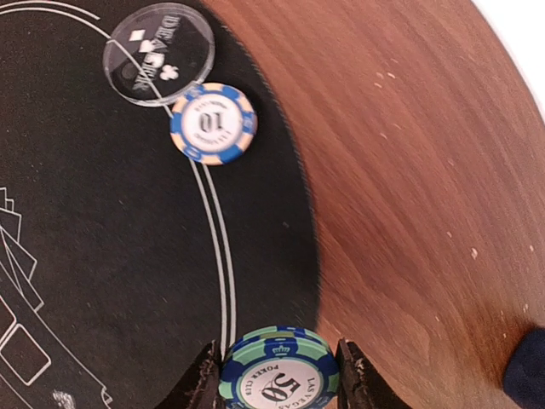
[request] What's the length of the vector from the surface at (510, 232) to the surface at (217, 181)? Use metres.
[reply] 0.222
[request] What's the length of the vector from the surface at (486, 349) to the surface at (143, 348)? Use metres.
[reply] 0.265
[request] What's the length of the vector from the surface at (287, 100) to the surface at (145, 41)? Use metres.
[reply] 0.086
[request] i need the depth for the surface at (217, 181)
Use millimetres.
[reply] 142
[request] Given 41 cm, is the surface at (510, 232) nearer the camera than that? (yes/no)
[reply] yes
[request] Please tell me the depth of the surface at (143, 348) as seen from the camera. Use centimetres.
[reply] 13.8
